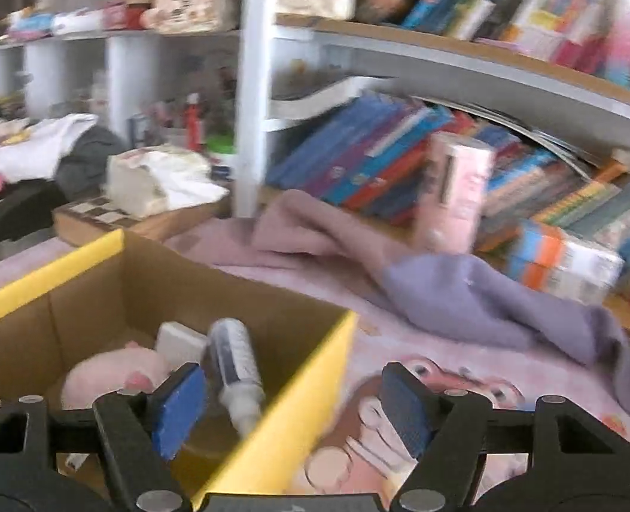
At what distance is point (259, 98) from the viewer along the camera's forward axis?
0.613m

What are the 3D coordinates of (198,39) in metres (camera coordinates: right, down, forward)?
(-0.272, -0.522, 0.957)

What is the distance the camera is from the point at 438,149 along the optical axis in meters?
0.530

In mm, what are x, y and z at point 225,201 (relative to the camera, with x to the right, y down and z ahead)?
(-147, -91, 728)

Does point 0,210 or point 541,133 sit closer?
point 541,133

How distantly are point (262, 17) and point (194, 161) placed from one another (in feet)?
0.744

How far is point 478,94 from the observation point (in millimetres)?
697

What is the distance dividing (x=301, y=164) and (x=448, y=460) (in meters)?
0.677

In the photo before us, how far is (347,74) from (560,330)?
60.2 centimetres

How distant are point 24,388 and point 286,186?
526mm

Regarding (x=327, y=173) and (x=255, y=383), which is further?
(x=327, y=173)

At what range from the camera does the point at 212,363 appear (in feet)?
1.114

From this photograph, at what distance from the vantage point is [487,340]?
1.596 feet

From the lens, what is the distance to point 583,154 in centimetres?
54.9

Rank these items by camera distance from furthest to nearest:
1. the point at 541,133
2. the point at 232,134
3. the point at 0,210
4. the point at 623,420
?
the point at 232,134
the point at 0,210
the point at 541,133
the point at 623,420

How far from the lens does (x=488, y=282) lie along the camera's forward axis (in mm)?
497

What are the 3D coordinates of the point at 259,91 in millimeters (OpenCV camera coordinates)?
(-77, -237, 608)

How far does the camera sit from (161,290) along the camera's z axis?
394 mm

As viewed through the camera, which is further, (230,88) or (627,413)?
(230,88)

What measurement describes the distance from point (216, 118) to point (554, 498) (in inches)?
35.42

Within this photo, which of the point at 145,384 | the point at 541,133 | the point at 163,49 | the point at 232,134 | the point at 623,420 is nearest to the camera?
the point at 145,384

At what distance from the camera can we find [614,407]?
406mm

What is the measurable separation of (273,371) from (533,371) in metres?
0.302
